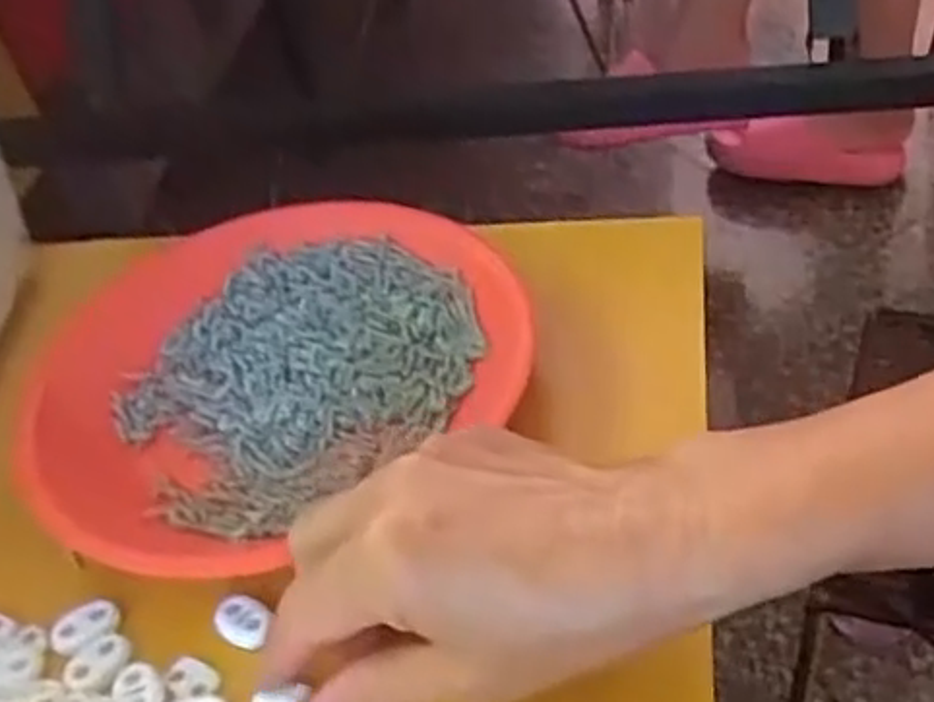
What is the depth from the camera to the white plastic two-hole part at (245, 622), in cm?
37.6
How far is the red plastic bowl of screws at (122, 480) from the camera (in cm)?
45.6
